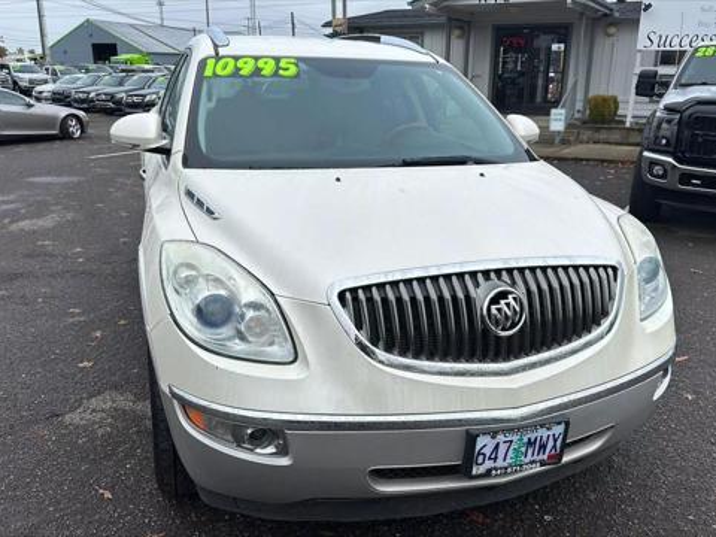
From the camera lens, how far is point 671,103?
6.30 m

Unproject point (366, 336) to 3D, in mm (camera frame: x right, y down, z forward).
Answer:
(24, 193, 1887)

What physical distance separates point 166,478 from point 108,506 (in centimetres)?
31

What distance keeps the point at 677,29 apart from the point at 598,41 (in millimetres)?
3573

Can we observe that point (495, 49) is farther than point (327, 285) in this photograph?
Yes

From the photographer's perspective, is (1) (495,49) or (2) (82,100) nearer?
(1) (495,49)

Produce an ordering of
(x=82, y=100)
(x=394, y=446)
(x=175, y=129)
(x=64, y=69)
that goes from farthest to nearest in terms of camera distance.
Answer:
(x=64, y=69) → (x=82, y=100) → (x=175, y=129) → (x=394, y=446)

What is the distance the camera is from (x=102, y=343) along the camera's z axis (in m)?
4.06

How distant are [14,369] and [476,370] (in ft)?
9.46

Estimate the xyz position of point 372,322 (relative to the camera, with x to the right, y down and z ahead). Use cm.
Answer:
(4, 16, 190)

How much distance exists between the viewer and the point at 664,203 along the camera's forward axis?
21.6 feet

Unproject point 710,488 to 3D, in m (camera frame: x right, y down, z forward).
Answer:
(1.44, 0.90, 2.66)

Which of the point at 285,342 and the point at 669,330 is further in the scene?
the point at 669,330

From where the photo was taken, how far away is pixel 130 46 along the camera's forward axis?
60.2 metres

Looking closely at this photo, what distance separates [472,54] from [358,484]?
17.3 meters

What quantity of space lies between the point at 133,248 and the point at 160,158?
10.1 ft

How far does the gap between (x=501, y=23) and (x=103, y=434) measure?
16.6 meters

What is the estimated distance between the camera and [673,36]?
1286cm

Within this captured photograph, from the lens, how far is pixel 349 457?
1847 mm

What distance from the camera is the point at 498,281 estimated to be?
1.99m

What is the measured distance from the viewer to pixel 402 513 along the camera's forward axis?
2.02 m

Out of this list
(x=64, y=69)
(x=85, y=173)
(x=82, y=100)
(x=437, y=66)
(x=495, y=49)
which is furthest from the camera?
(x=64, y=69)

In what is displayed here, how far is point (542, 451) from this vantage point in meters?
2.02
